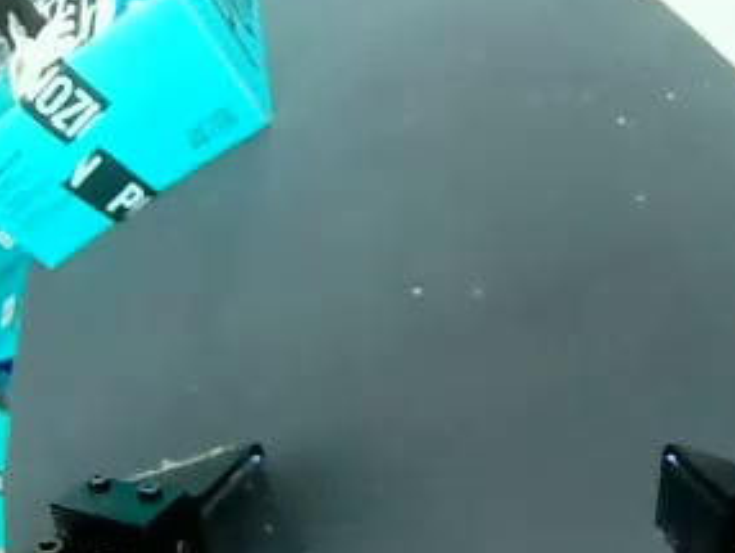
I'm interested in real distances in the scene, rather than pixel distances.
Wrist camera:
Measured point to point, the spot at column 242, row 163 and the spot at column 651, row 505 are 38.6cm apart.
Between the spot at column 651, row 505 and the spot at column 415, row 284, the one that comes first in depth is the spot at column 651, row 505.
The 3D distance between the spot at column 415, row 284 and the spot at column 522, row 68 comes to 19.2cm.
The depth of the spot at column 237, row 142 is 45.8cm.
